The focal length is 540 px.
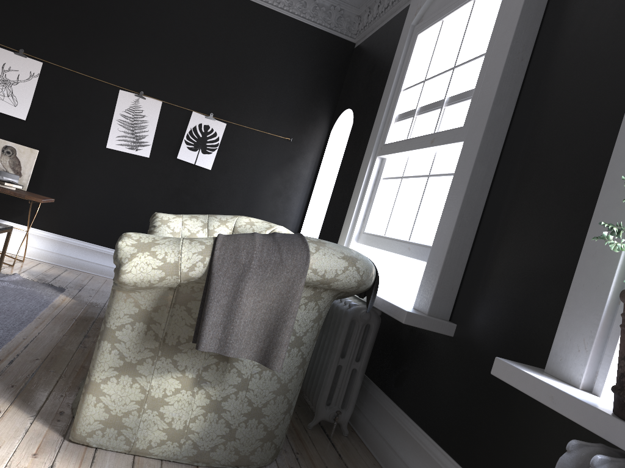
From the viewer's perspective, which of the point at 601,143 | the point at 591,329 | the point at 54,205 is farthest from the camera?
the point at 54,205

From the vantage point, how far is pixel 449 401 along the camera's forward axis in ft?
8.83

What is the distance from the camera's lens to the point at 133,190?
6124mm

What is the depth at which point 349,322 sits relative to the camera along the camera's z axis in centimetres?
328

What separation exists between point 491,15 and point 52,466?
326 cm

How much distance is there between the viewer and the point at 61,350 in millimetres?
3365

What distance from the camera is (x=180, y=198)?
6259 millimetres

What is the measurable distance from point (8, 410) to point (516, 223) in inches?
97.8

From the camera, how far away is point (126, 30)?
5.95 m

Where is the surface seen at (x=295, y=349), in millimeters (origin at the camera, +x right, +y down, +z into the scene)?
(-79, 495, 2555)

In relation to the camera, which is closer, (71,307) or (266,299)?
(266,299)

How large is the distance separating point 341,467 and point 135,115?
15.2ft

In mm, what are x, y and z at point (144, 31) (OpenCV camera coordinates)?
(-1862, -2367, 5993)

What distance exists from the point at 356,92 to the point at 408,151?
238 centimetres

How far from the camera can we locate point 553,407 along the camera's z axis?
1657 mm

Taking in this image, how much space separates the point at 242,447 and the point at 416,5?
3666 millimetres

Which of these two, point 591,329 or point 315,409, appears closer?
point 591,329

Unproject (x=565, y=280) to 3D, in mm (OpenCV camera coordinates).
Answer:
(1016, 144, 2174)

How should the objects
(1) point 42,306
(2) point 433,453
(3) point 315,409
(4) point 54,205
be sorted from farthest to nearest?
(4) point 54,205
(1) point 42,306
(3) point 315,409
(2) point 433,453

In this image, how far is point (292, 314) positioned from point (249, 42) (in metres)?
4.89

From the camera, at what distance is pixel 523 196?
2590mm

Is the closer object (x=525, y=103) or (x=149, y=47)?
(x=525, y=103)

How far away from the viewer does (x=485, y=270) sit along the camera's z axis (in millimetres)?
2714
